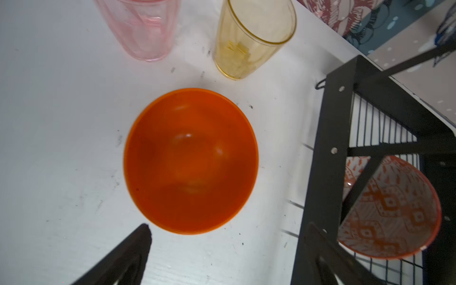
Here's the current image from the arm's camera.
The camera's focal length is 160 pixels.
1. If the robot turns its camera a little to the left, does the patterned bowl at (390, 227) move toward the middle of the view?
No.
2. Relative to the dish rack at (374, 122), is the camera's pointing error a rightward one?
No.
